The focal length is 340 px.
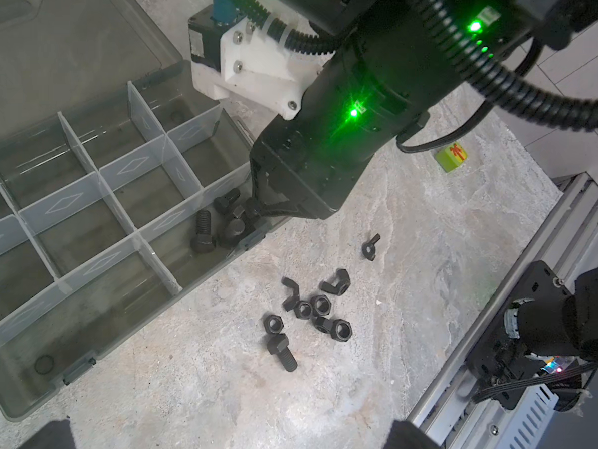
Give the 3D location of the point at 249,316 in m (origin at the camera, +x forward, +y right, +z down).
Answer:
(0.346, -0.054, 0.092)

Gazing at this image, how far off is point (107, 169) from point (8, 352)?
171 millimetres

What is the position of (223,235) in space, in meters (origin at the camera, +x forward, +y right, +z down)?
(0.348, -0.083, 0.011)

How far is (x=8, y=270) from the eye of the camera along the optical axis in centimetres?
25.8

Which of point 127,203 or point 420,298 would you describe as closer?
point 127,203

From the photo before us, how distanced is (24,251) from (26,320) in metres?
0.065

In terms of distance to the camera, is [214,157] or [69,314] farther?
[214,157]

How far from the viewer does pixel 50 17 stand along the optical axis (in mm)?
348

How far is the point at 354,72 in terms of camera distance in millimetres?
191

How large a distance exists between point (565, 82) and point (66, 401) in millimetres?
779

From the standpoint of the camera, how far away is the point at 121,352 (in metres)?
0.282

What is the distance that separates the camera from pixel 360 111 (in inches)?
7.83

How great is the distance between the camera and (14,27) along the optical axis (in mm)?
326

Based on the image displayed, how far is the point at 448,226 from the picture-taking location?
1.653ft

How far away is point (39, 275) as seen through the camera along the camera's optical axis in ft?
0.882

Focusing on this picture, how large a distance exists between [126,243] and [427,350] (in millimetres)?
360

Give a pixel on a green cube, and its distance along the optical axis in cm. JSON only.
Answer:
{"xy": [450, 156], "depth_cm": 52.2}
